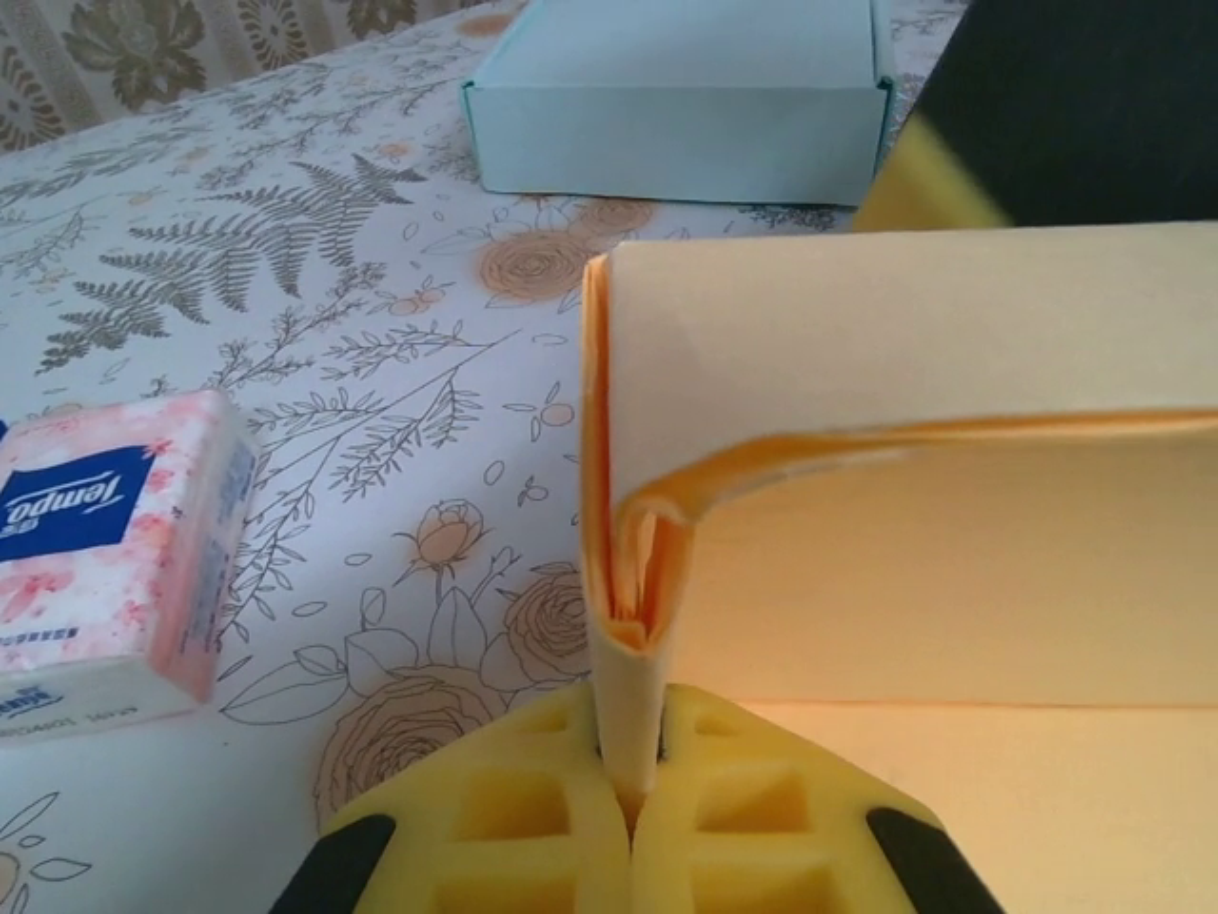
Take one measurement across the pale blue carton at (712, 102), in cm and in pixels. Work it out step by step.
True size ≈ 14.9 cm
Opposite edges: (465, 102), (889, 102)
Size in pixels = 889 − 465 = 424 px
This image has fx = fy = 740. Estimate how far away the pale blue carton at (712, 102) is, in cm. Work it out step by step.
Distance from the camera = focal length × true size ÷ size in pixels = 740 × 14.9 ÷ 424 = 26.0 cm
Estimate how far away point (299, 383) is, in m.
0.222
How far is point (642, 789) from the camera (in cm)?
7.1
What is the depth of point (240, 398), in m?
0.219
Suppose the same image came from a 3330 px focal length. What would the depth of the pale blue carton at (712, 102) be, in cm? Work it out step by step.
Distance from the camera = focal length × true size ÷ size in pixels = 3330 × 14.9 ÷ 424 = 117.0 cm
